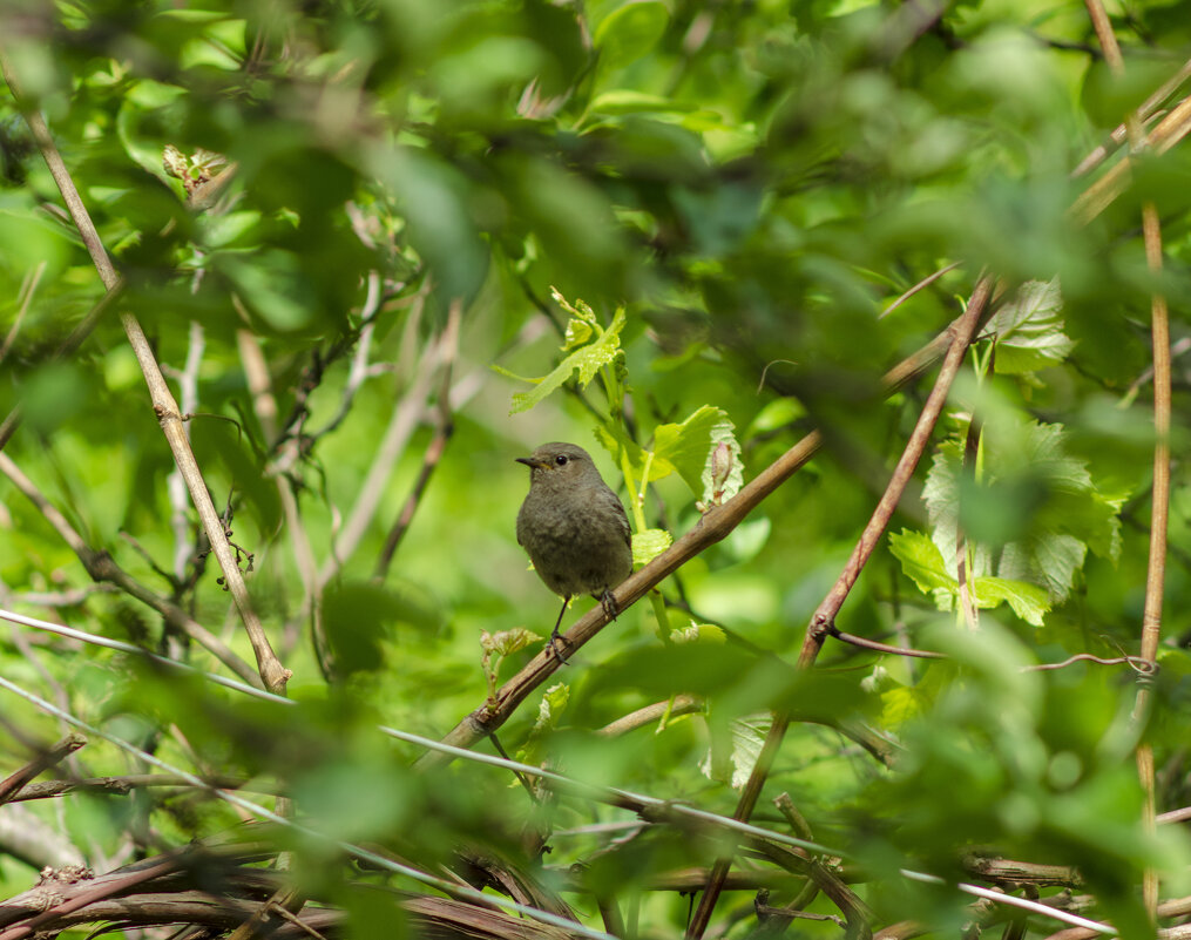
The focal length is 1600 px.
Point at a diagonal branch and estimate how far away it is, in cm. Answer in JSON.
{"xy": [665, 563], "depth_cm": 88.6}
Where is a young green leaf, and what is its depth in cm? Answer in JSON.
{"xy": [1030, 329], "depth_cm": 97.9}
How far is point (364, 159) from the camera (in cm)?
57.5
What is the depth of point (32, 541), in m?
1.363
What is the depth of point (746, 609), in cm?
128.3
